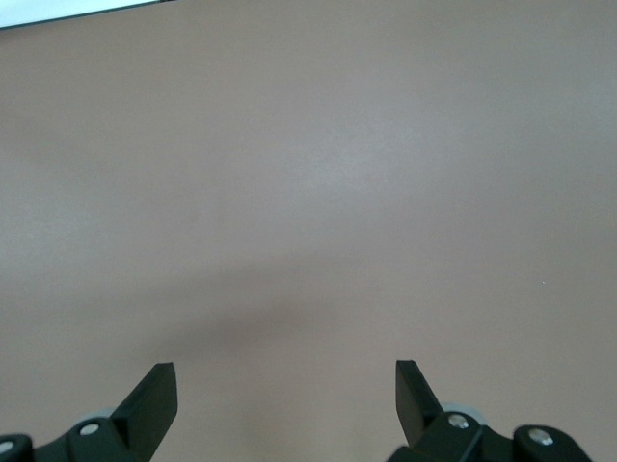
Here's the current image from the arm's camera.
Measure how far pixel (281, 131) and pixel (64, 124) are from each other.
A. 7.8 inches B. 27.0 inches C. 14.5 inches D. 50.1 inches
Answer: C
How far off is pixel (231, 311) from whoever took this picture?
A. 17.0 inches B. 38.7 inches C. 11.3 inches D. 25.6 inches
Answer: D
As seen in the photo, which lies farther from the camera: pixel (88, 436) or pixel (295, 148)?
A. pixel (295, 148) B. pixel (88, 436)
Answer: A
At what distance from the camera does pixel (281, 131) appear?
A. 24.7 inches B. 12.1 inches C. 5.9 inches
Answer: A
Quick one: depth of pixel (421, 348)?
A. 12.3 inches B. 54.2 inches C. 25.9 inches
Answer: C
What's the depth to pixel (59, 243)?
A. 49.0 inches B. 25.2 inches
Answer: B
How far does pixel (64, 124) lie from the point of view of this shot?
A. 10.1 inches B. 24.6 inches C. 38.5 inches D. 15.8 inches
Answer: B
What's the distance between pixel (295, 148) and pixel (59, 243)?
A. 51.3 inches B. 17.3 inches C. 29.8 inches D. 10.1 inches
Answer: B
